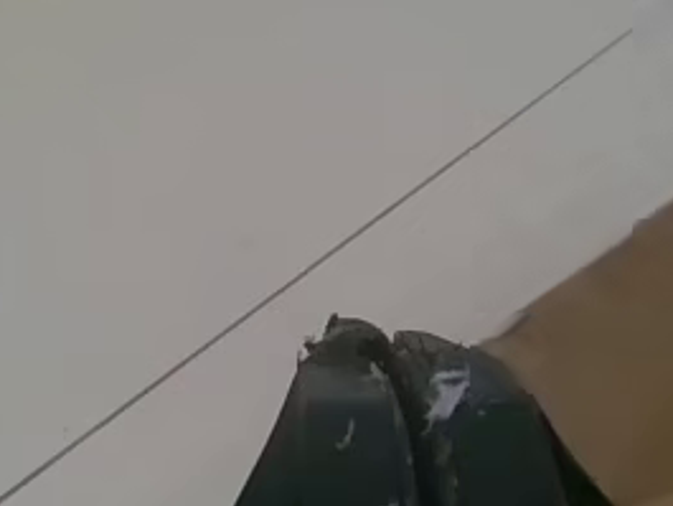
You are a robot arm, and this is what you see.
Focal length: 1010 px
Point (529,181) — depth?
Around 40 centimeters

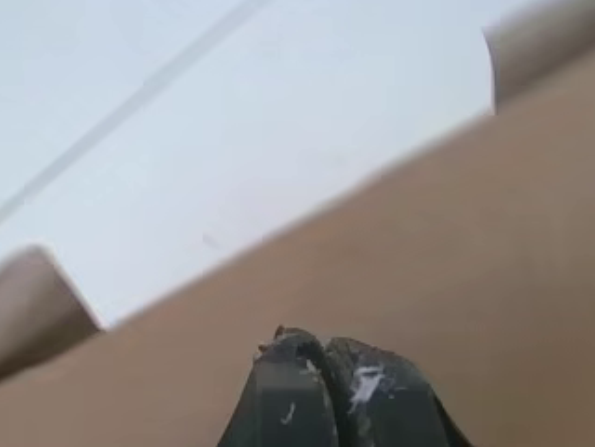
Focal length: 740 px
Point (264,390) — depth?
Around 7 centimeters

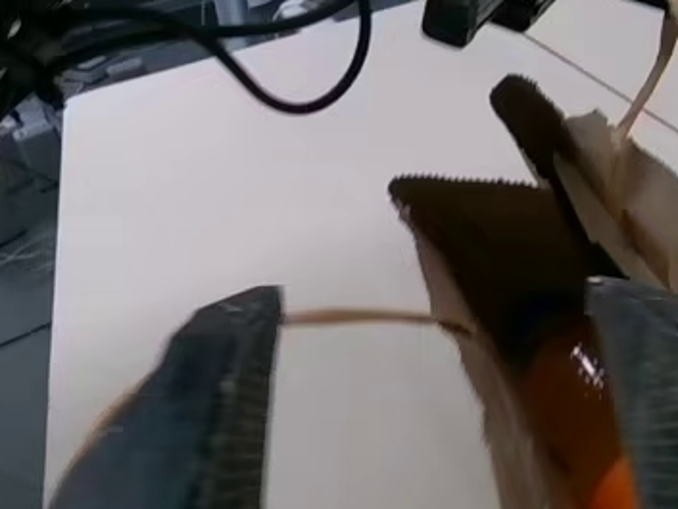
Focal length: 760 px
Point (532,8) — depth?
Around 22 centimeters

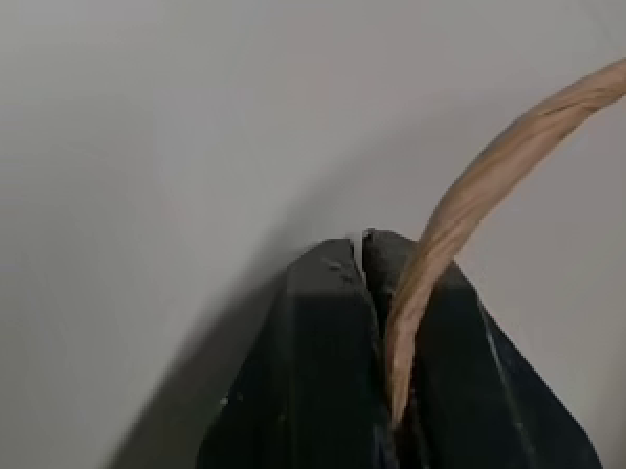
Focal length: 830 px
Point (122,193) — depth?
Around 9 centimeters

